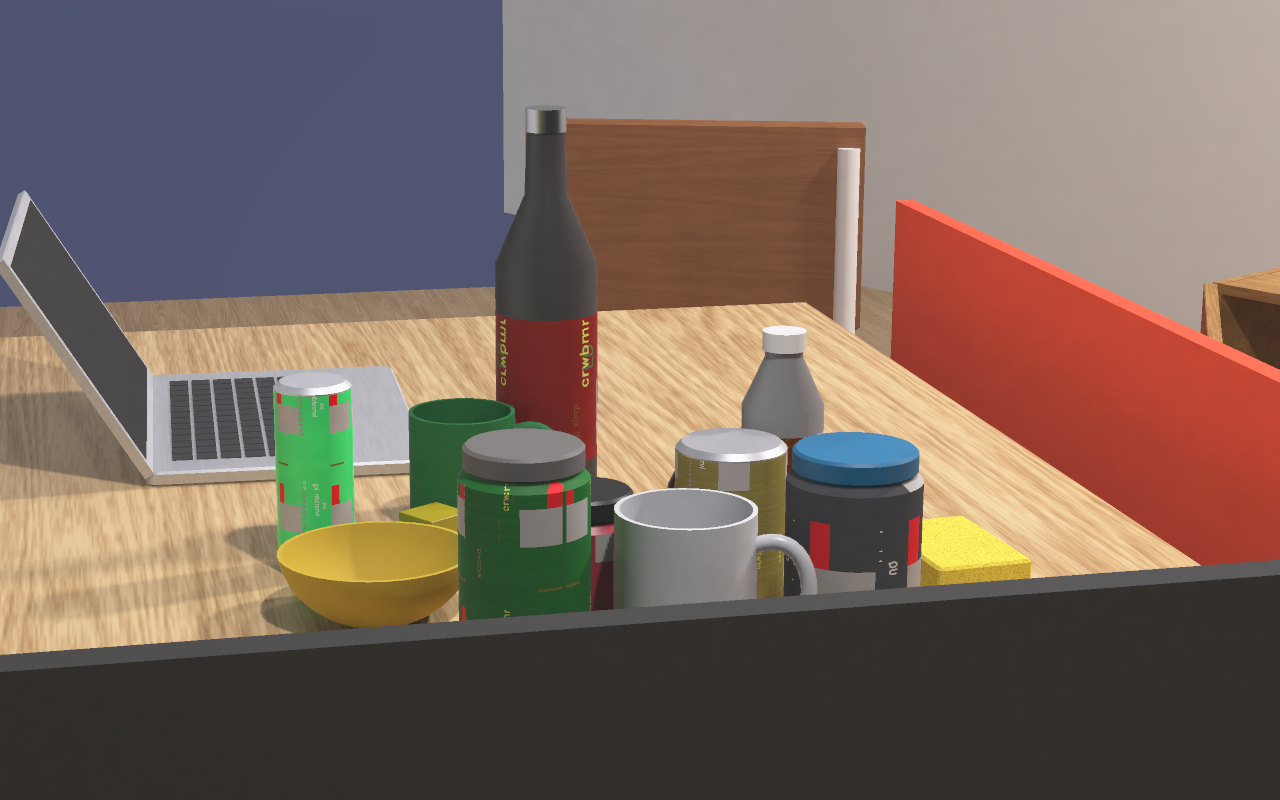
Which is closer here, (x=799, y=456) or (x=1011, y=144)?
(x=799, y=456)

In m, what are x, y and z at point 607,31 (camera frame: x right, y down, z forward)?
(-0.094, -1.064, 6.767)

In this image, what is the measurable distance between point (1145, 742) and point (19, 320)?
496.4 cm

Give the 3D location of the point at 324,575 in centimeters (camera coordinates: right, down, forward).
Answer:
(-21.0, 11.7, 156.1)

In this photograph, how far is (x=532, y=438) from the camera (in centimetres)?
138.0

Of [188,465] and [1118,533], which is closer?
[1118,533]

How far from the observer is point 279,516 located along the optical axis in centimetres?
160.8

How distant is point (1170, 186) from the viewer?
17.737 ft

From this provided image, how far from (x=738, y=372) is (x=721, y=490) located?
0.69 metres

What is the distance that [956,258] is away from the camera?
2.36m

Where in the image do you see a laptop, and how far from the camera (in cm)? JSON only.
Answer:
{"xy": [179, 407], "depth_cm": 200.5}

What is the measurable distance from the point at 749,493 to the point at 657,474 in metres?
0.35

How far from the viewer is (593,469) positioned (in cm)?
176.4

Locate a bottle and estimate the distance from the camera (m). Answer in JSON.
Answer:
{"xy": [548, 296], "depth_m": 1.705}

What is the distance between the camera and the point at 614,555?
140.8cm

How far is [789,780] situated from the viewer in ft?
3.37

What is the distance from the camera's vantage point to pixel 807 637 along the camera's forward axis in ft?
3.33

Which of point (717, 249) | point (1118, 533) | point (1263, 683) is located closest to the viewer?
point (1263, 683)

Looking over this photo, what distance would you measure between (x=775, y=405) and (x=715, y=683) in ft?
1.93
